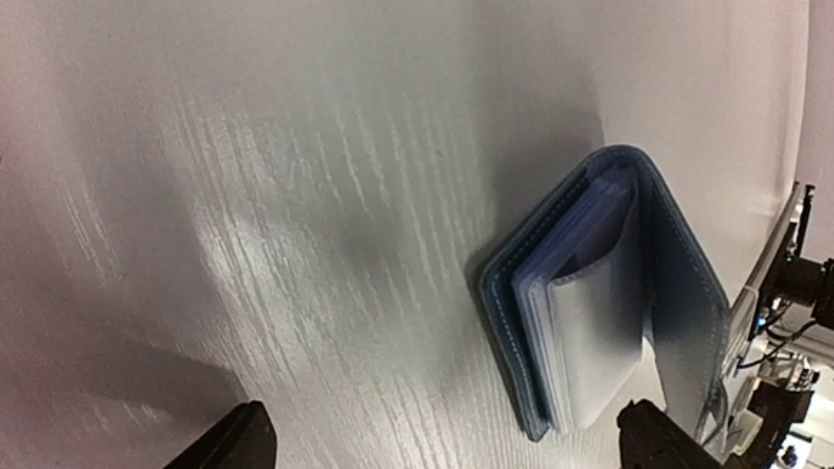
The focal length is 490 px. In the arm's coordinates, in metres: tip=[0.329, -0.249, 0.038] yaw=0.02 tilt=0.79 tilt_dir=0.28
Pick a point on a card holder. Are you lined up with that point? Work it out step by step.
Card holder: pixel (678, 298)
Where the gripper would land if lowered vertically: (355, 372)
Offset right in the picture ≈ 0.089 m
Offset up in the picture ≈ 0.003 m
Picture right, in the arm's axes = (cos(yaw), sin(yaw)) = (cos(0.02), sin(0.02)) = (1.000, 0.020)
Picture up, in the arm's axes = (-sin(yaw), cos(yaw)) = (-0.020, 1.000)
Move = offset right * picture right + offset up * picture up = 0.089 * (1.000, 0.020) + 0.003 * (-0.020, 1.000) = (0.089, 0.005) m
New position = tip + move = (0.329, -0.249) + (0.089, 0.005) = (0.418, -0.244) m
Length of the move = sqrt(0.089^2 + 0.005^2) = 0.089 m
Lined up (within 0.02 m)? 0.089 >= 0.02, so no
